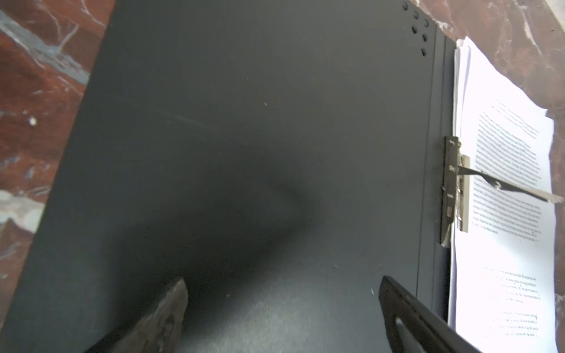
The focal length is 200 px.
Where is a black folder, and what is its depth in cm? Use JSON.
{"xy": [250, 173], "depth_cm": 11.5}
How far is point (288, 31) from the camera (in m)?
0.132
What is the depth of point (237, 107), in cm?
11.4
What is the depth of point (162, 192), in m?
0.097
